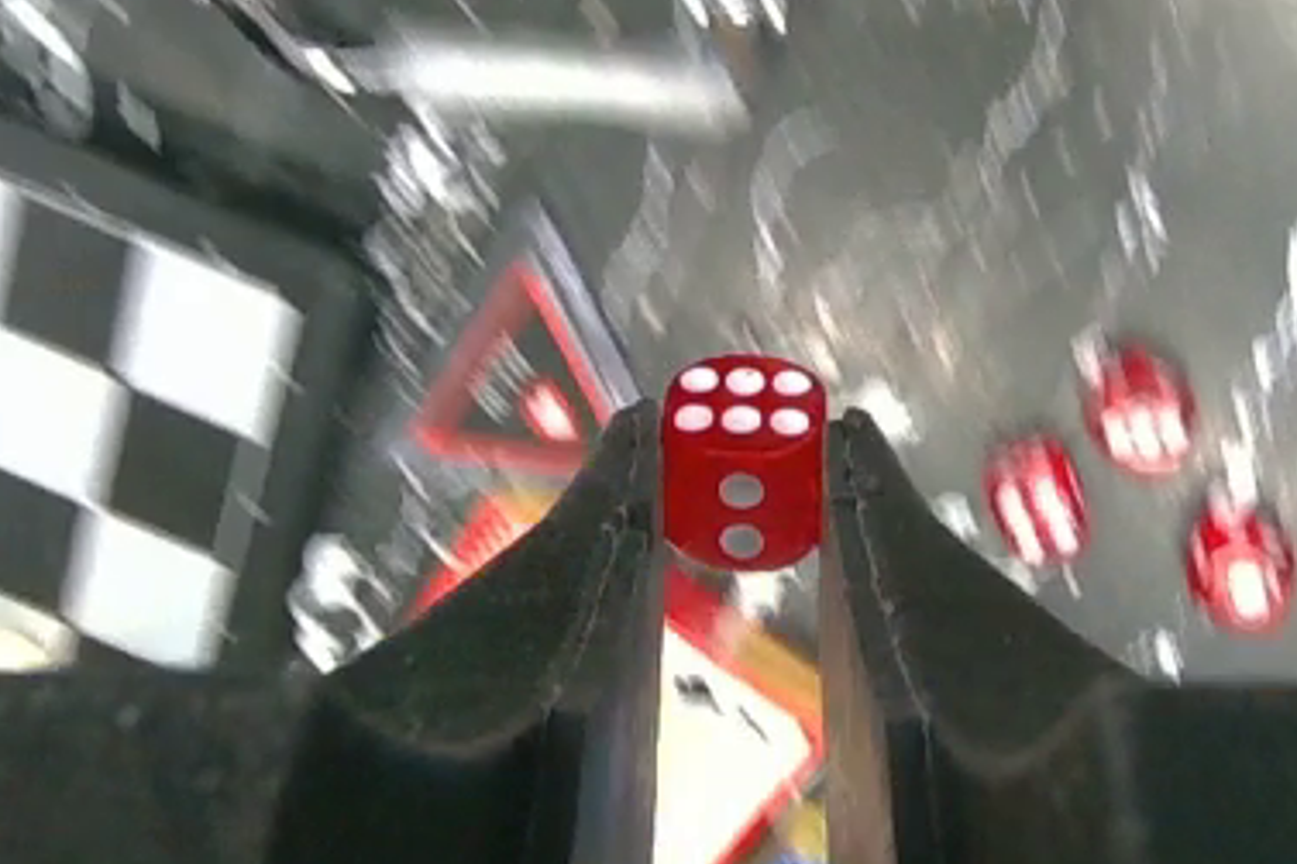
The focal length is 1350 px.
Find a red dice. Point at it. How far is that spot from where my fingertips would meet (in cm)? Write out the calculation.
Where the fingertips would meet: pixel (748, 441), depth ≈ 14.9 cm
Red dice: pixel (741, 418), depth ≈ 14.2 cm
Ahead = object depth − fingertip depth = 14.2 − 14.9 = -0.7 cm
Right of the fingertips ≈ -0.1 cm
Down from the fingertips ≈ -0.3 cm
Straight-line distance = √(ahead² + right² + down²) = √((-0.7)² + (-0.1)² + (-0.3)²) = 0.8 cm
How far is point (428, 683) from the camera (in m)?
0.074
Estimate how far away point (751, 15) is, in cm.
27.7
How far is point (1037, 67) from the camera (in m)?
0.272
